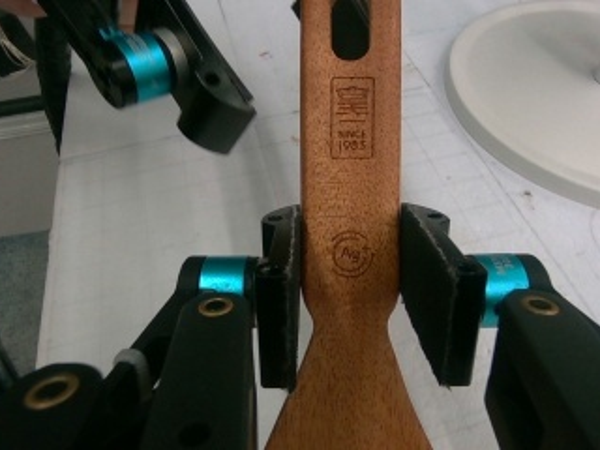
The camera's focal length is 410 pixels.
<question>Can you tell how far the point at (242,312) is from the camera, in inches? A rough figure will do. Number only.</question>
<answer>3</answer>
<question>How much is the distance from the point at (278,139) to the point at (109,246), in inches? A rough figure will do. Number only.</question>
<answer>5</answer>
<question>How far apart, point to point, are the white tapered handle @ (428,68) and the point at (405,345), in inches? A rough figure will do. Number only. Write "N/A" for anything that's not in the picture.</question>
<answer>N/A</answer>
